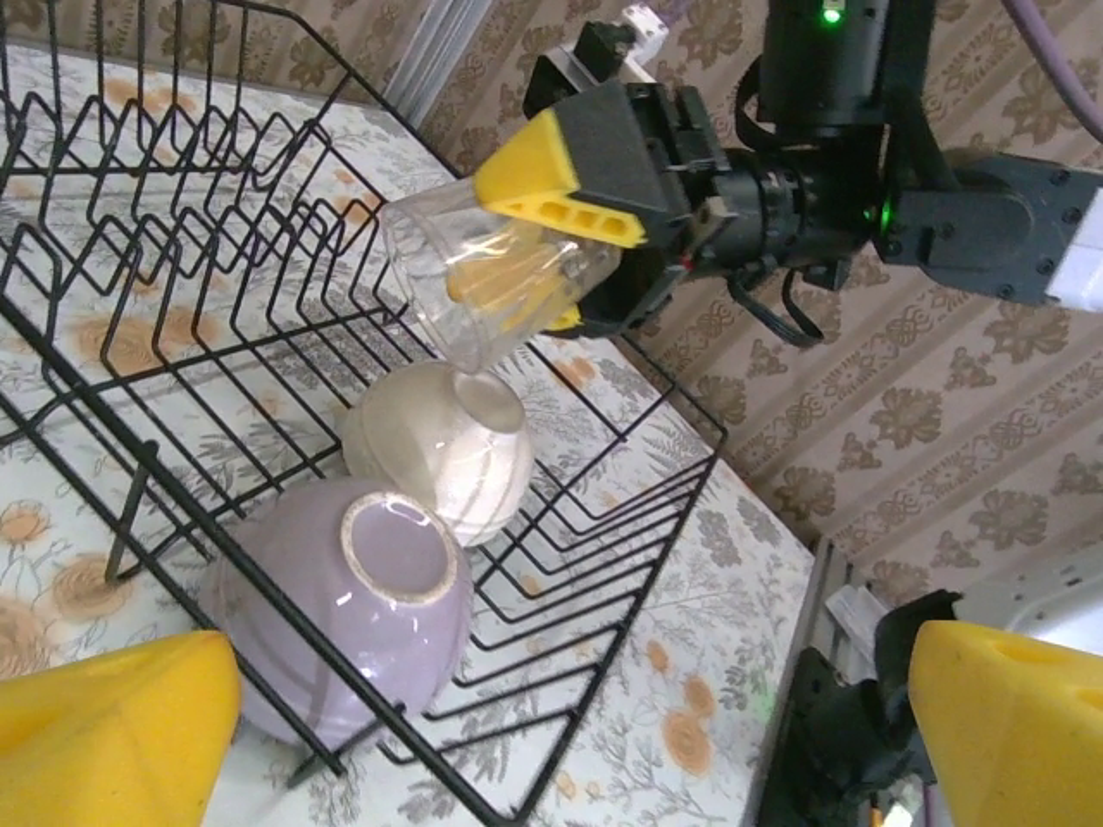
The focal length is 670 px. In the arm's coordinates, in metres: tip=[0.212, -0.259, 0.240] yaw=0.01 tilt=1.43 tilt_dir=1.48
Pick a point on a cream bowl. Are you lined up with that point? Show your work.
Cream bowl: pixel (440, 455)
Spot straight below the gripper: below the image
Error right in the image: about 0.026 m
Error up in the image: about 0.210 m
Image right, in the arm's axes = (cos(yaw), sin(yaw)) = (cos(0.01), sin(0.01)) = (1.000, 0.010)
Image up, in the arm's axes = (-sin(yaw), cos(yaw)) = (-0.010, 1.000)
Move = error right * image right + error up * image up = 0.026 * (1.000, 0.010) + 0.210 * (-0.010, 1.000) = (0.024, 0.210) m
Target = tip + move = (0.212, -0.259) + (0.024, 0.210) = (0.236, -0.049) m
Distance to move = sqrt(0.024^2 + 0.210^2) = 0.211 m
Lined up (within 0.02 m)? 0.211 >= 0.02, so no
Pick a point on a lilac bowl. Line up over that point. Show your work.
Lilac bowl: pixel (345, 586)
Spot straight below the gripper: below the image
Error right in the image: about -0.002 m
Error up in the image: about 0.105 m
Image right, in the arm's axes = (cos(yaw), sin(yaw)) = (cos(0.01), sin(0.01)) = (1.000, 0.010)
Image up, in the arm's axes = (-sin(yaw), cos(yaw)) = (-0.010, 1.000)
Move = error right * image right + error up * image up = -0.002 * (1.000, 0.010) + 0.105 * (-0.010, 1.000) = (-0.003, 0.105) m
Target = tip + move = (0.212, -0.259) + (-0.003, 0.105) = (0.209, -0.154) m
Distance to move = sqrt((-0.003)^2 + 0.105^2) = 0.105 m
Lined up to begin with (within 0.02 m)? 0.105 >= 0.02, so no
